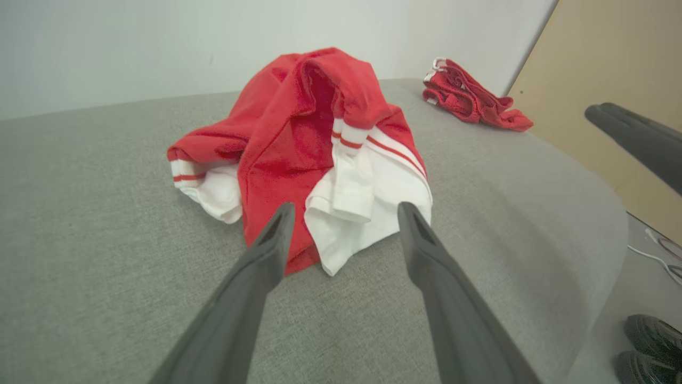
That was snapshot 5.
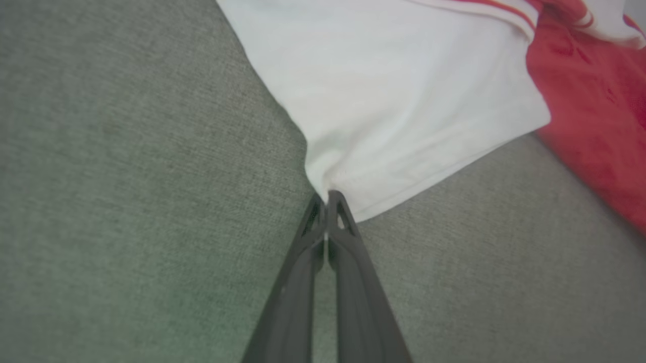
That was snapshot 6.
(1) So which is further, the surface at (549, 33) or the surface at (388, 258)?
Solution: the surface at (549, 33)
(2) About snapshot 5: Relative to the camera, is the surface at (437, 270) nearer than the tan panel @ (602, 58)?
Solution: yes
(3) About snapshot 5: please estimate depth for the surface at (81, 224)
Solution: 16.4 cm
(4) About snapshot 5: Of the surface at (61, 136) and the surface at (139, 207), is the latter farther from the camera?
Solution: no
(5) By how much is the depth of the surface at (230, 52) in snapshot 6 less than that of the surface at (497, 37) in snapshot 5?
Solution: 83.1 cm
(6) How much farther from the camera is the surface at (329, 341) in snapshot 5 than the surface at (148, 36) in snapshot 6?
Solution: 6.6 cm
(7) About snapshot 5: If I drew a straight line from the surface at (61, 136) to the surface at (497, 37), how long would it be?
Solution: 122.5 cm
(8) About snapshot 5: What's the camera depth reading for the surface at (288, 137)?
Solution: 17.0 cm
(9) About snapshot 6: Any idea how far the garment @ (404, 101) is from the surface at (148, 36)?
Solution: 10.6 cm
